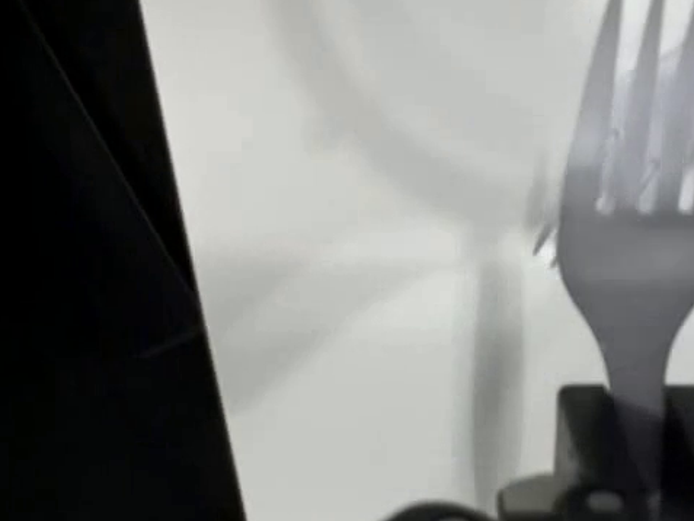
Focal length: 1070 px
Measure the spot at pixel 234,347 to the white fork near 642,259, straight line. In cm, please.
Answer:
14.0 centimeters
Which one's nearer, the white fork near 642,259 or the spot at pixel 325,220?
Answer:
the white fork near 642,259
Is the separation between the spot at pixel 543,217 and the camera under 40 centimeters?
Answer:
yes
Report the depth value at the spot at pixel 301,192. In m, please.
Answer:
0.261 meters
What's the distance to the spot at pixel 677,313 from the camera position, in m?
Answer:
0.158 meters
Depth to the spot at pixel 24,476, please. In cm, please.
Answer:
107.4 centimeters
